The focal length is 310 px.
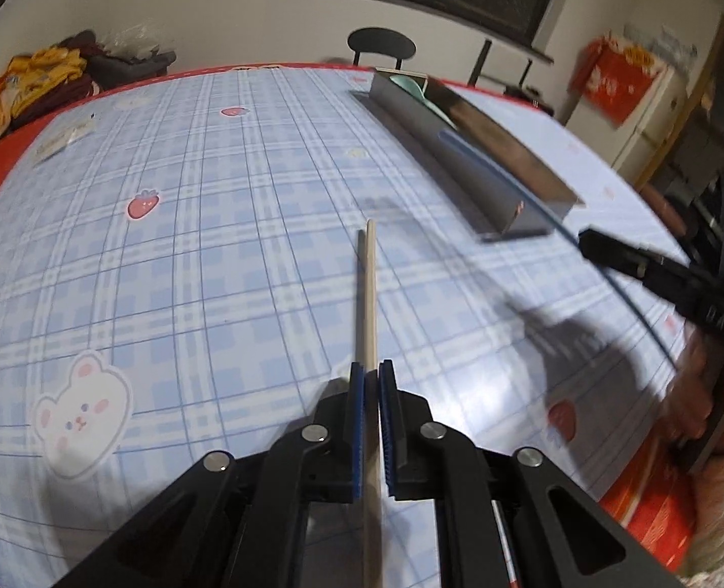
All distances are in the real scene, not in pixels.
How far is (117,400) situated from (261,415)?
69 millimetres

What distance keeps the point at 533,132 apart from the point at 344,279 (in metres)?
0.514

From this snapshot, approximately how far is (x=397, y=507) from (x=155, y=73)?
1101 millimetres

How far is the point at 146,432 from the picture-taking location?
0.097m

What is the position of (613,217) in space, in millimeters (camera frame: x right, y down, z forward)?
(357, -110, 328)

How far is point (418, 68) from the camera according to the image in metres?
1.138

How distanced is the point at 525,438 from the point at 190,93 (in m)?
0.469

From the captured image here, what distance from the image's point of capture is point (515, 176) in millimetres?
280

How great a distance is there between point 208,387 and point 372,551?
9.3 centimetres

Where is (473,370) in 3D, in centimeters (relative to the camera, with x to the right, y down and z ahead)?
(5.6, 3.9, 14.7)

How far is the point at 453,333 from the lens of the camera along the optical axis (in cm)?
15.8

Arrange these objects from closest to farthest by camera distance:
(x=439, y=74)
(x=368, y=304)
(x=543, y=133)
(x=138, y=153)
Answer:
1. (x=368, y=304)
2. (x=138, y=153)
3. (x=543, y=133)
4. (x=439, y=74)

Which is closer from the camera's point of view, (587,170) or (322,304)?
(322,304)

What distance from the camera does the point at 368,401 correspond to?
118 millimetres

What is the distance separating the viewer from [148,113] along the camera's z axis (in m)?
0.247

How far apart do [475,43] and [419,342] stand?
1.622 m

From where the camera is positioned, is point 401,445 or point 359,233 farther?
point 359,233

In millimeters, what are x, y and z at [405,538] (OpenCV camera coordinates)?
(17, 97, 95)

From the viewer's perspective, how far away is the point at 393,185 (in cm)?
22.6

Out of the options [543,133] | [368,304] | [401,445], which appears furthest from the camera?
[543,133]

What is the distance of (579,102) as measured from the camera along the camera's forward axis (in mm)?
1321

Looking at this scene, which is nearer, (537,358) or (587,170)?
(537,358)

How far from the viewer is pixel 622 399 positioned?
0.500ft
